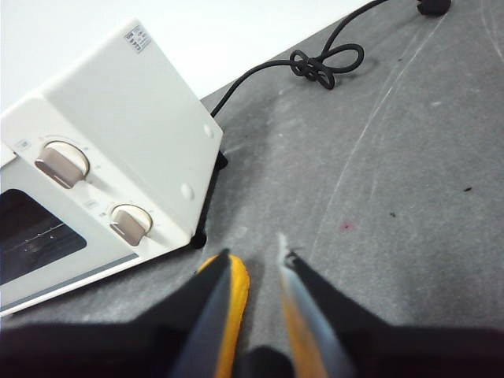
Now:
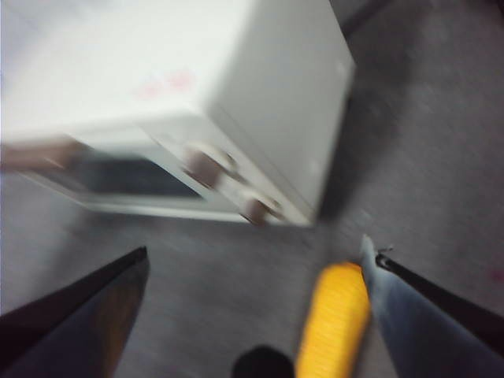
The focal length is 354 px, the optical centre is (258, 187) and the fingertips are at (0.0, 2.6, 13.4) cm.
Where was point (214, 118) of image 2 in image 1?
[55, 104]
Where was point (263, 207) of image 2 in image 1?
[137, 225]
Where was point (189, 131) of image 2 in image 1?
[39, 129]
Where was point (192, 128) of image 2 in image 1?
[40, 123]
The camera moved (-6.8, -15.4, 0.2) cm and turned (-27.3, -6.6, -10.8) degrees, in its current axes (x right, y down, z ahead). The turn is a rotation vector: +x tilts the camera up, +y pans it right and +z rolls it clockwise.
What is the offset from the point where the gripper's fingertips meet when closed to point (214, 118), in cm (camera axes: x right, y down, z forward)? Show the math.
In image 1: (55, 104)
Lens distortion: small
With the camera's turn undone = (55, 104) rotated by (27.3, 6.6, 10.8) degrees = (97, -148)
Disparity in y = -148 - 118 = -266 px
Pixels from centre = -148 - 187 = -335 px
Depth = (focal length * move down - pixels from centre * move ahead) / disparity = (354 * (-15.4) - (-335) * 0.2) / (-266) = (-5451.6 - (-67)) / (-266) = -5384.6 / (-266) = 20.2 cm
Right of the camera = (x - centre x) * depth / focal length = (214 - 258) * 20.2 / 354 = -2.5 cm
Down from the camera = (y - centre y) * depth / focal length = (118 - 187) * 20.2 / 354 = -3.9 cm
From the fingertips = (right, down, depth) - fingertips = (-2.5, -3.9, 20.2) - (0.0, 2.6, 13.4) = (-2.5, -6.5, 6.8) cm
Between the fingers? no
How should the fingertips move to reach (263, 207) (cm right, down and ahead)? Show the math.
In image 1: (137, 225)
Lens distortion: small
With the camera's turn undone = (137, 225) rotated by (27.3, 6.6, 10.8) degrees = (185, 31)
Disparity in y = 31 - 207 = -176 px
Pixels from centre = 31 - 187 = -156 px
Depth = (focal length * move down - pixels from centre * move ahead) / disparity = (354 * (-15.4) - (-156) * 0.2) / (-176) = (-5451.6 - (-31.2)) / (-176) = -5420.4 / (-176) = 30.8 cm
Right of the camera = (x - centre x) * depth / focal length = (263 - 258) * 30.8 / 354 = 0.4 cm
Down from the camera = (y - centre y) * depth / focal length = (207 - 187) * 30.8 / 354 = 1.7 cm
From the fingertips = (right, down, depth) - fingertips = (0.4, 1.7, 30.8) - (0.0, 2.6, 13.4) = (0.4, -0.9, 17.4) cm
Between the fingers? no
